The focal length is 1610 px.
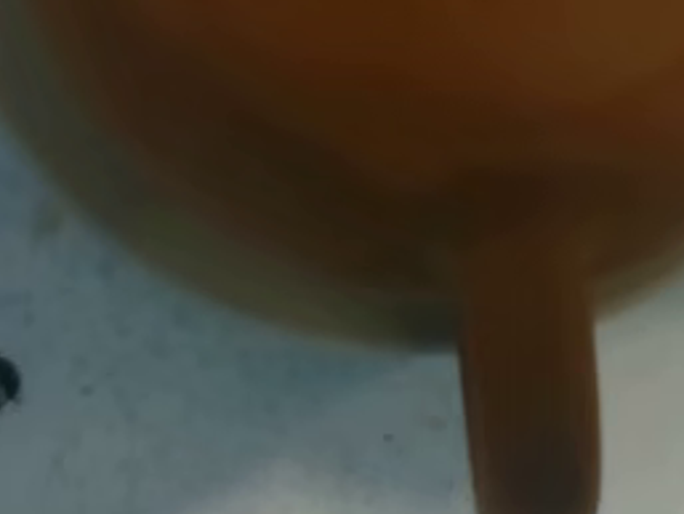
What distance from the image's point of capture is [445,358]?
191 millimetres

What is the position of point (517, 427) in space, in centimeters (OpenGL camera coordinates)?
(1.4, -1.4, -13.2)

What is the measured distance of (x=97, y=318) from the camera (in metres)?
0.190

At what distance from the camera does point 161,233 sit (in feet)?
0.609

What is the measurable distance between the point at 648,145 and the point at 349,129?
0.078 feet

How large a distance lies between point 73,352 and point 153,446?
0.014 meters

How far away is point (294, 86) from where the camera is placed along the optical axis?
0.411 feet

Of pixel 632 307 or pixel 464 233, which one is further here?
pixel 632 307

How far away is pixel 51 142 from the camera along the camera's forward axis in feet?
0.608

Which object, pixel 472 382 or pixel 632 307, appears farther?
pixel 632 307

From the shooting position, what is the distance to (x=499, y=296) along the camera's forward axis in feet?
0.431

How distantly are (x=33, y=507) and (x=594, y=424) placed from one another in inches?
3.22

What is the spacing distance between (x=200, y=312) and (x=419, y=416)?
28 millimetres

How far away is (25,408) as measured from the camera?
0.191 meters

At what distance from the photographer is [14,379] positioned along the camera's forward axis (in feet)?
0.625

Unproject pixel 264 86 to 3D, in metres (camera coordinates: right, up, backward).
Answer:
(-0.006, 0.013, -0.126)

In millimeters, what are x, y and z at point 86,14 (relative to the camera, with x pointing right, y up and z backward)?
(-21, 20, -134)

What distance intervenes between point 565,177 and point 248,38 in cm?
2.7

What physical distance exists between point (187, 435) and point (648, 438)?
0.055 meters

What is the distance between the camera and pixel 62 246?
18.9 cm
